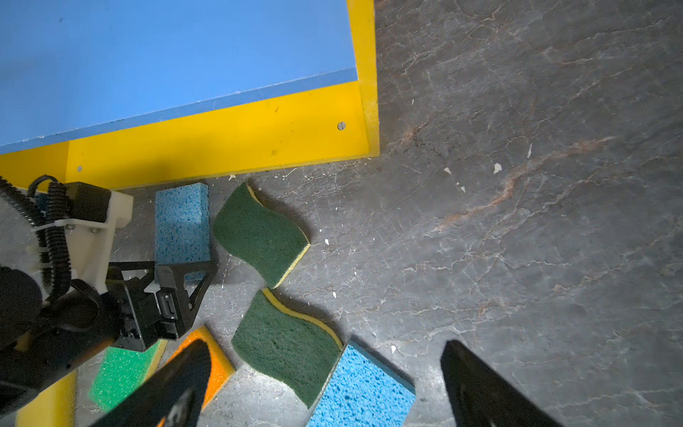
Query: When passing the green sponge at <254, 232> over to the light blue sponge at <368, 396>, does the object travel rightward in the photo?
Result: yes
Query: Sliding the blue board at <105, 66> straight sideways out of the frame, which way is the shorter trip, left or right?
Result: left
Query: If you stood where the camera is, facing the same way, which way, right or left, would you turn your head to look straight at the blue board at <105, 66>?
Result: left
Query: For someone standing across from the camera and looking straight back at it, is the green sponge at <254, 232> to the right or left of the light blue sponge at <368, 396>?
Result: right
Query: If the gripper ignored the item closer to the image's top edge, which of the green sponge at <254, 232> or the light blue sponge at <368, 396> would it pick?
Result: the light blue sponge
